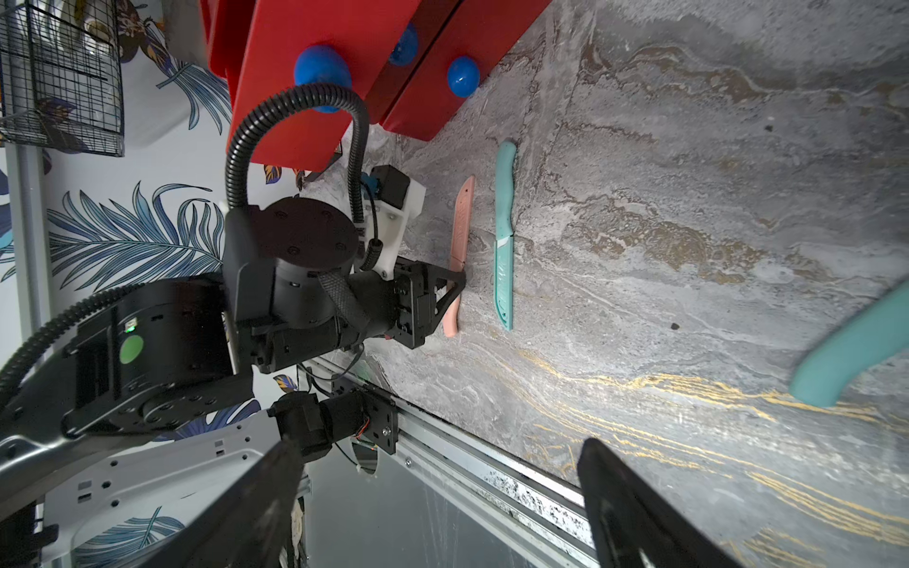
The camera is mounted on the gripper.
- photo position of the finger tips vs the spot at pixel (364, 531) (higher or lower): Higher.
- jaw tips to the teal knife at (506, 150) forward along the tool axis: 10 inches.
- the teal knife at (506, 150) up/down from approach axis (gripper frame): 2 inches up.
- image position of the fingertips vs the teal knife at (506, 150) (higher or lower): Lower.
